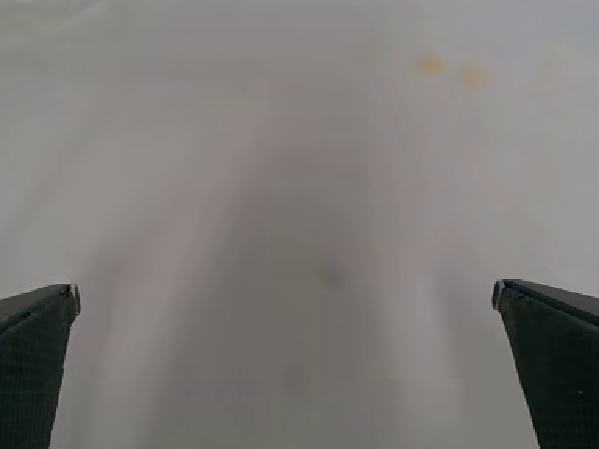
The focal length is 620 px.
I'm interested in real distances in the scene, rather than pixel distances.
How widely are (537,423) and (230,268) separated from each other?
3.38 inches

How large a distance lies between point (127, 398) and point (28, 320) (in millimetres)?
54

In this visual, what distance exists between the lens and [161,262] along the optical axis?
0.509 feet

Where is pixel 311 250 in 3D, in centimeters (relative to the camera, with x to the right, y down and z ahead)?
(0.3, 0.7, 16.3)

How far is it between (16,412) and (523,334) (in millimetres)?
74

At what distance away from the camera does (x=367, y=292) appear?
154 millimetres

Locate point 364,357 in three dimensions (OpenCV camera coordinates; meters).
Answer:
(0.015, 0.030, 0.140)

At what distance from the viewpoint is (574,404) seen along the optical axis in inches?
3.18

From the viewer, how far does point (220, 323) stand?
144mm

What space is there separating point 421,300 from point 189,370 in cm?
5.9

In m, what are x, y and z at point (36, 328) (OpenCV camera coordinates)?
(-0.036, 0.014, 0.082)

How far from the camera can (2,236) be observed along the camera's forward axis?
0.514ft

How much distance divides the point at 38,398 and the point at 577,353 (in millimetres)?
71

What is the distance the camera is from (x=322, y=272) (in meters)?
0.158

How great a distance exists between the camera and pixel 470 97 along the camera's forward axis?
217mm

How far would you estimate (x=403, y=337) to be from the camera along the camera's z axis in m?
0.144

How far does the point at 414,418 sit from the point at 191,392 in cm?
4.7

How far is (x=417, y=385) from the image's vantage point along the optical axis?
13.3cm
